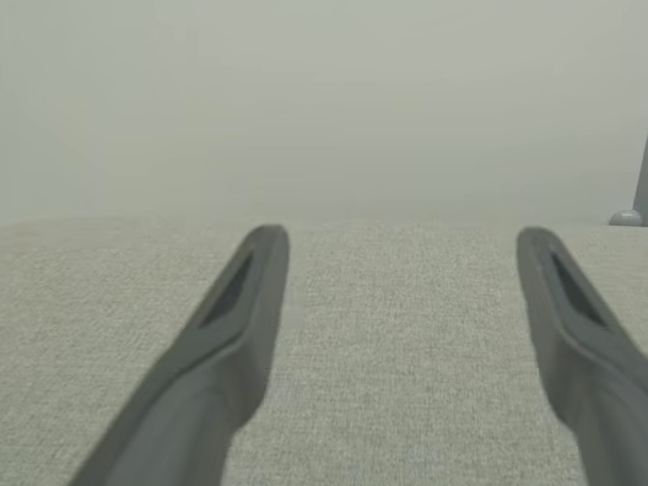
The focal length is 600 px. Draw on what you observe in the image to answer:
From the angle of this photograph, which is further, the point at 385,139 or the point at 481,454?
the point at 385,139

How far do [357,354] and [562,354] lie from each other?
0.237m

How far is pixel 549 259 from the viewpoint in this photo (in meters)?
0.090

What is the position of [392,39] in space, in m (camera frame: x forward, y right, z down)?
(0.660, 0.077, -0.229)

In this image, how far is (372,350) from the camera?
312 millimetres

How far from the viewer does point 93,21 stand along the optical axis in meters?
0.720

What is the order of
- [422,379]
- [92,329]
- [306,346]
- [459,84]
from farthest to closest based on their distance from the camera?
[459,84]
[92,329]
[306,346]
[422,379]

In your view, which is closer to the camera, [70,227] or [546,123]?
[70,227]

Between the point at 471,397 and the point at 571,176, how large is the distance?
0.503m

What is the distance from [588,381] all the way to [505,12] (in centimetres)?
63.2

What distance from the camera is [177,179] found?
0.804 metres

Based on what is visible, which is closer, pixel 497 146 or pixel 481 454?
pixel 481 454

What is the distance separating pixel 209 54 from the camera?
712 millimetres

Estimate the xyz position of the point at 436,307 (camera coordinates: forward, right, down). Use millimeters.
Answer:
(339, 65, 37)

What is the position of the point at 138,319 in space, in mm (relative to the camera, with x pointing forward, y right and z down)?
(354, -101, 42)

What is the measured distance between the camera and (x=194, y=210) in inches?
32.21

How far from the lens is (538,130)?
67.4 centimetres

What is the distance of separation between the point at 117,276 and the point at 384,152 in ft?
1.327

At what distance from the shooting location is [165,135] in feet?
2.547

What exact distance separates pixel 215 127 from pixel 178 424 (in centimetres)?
71.2

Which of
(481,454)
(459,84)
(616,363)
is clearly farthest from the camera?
(459,84)

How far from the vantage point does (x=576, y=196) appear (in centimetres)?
70.5

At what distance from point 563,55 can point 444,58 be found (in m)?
0.134
